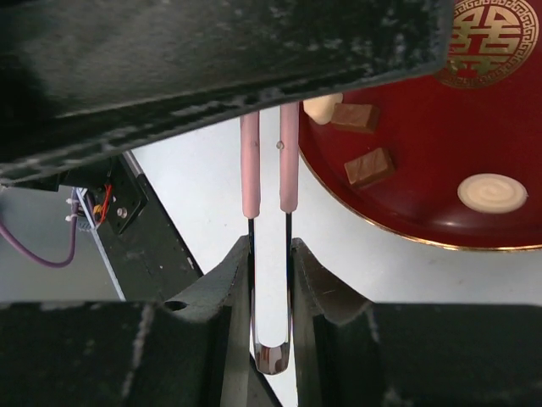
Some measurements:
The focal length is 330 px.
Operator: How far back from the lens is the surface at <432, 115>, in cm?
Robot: 25.0 centimetres
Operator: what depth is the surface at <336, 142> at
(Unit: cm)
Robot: 28.8 centimetres
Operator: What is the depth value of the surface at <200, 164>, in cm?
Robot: 38.2 centimetres
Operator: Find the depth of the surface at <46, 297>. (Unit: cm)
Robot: 54.2 centimetres
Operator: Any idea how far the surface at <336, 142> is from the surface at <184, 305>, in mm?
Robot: 239 millimetres
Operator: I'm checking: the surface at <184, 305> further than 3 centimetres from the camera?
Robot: Yes
